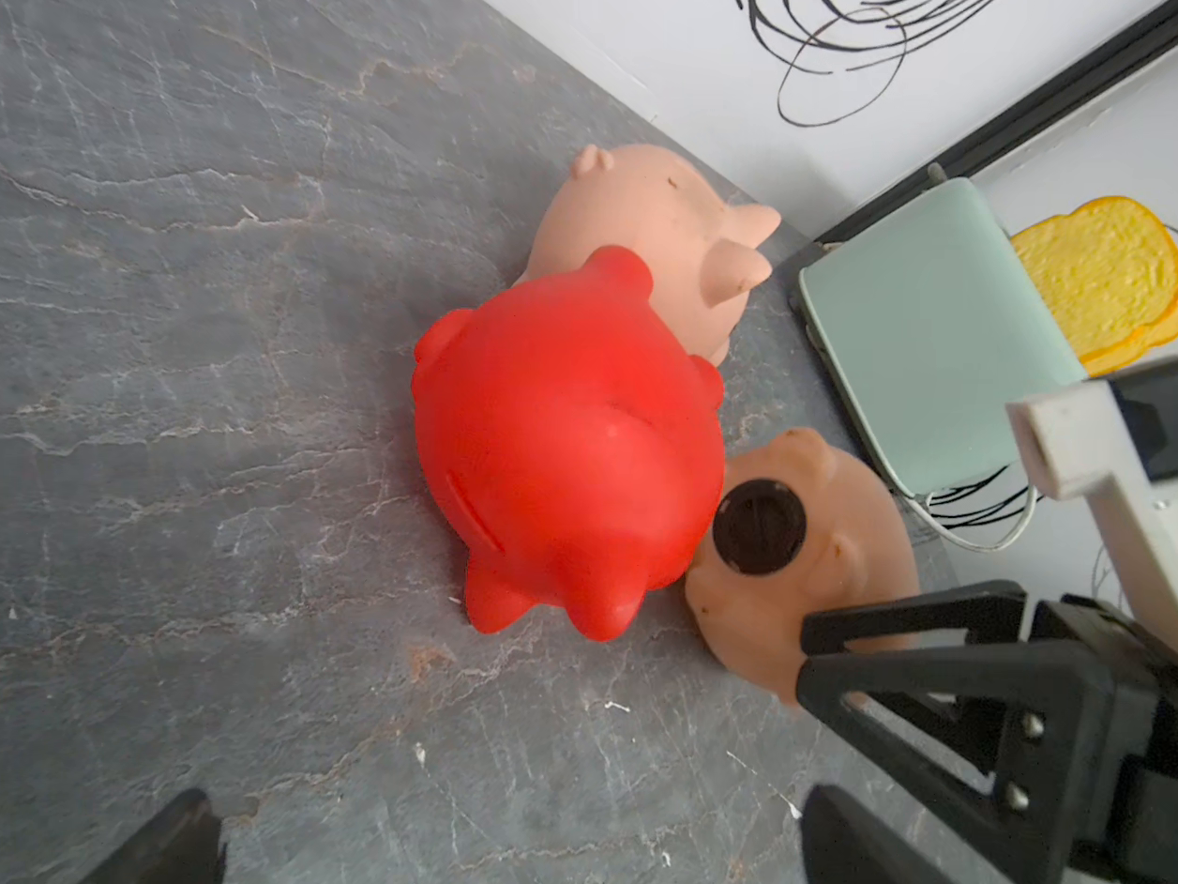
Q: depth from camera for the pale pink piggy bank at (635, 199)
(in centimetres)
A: 28.6 centimetres
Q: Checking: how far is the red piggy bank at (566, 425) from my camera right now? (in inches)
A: 7.5 inches
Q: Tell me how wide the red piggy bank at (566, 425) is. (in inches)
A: 4.0 inches
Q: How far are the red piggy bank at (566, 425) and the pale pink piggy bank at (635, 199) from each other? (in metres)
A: 0.143 metres
